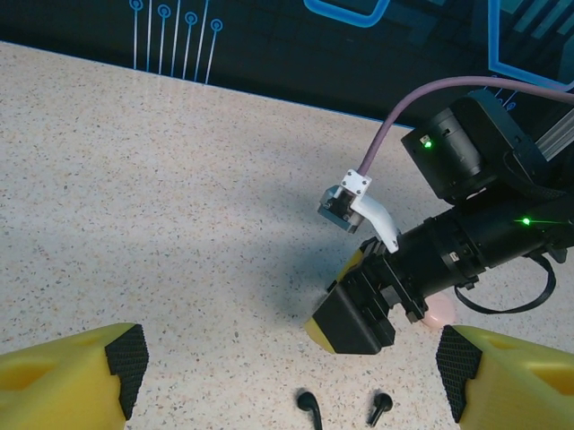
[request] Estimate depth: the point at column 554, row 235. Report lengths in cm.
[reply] 22.0 cm
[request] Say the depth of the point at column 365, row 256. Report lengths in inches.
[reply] 11.2 in
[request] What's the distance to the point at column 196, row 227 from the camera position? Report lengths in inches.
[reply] 15.1 in
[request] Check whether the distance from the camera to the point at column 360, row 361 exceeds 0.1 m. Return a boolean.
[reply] True
